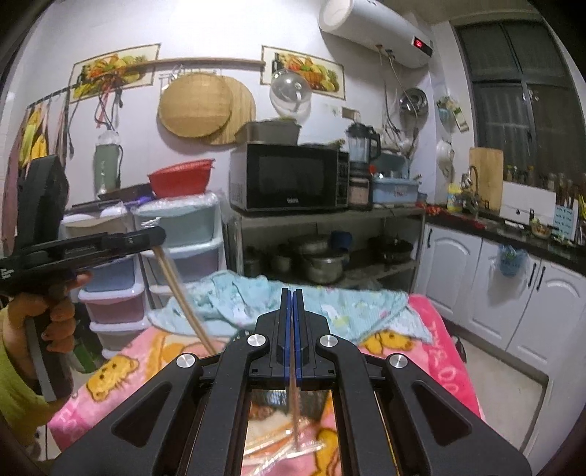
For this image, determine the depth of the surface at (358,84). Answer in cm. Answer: 124.3 centimeters.
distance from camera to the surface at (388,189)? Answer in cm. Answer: Roughly 114.3 centimeters from the viewpoint.
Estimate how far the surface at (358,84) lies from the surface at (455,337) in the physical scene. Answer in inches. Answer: It comes to 71.4 inches.
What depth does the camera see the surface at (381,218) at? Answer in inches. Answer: Approximately 62.1 inches.
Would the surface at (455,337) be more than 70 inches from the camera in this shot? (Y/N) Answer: N.
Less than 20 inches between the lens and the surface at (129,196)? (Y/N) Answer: N.
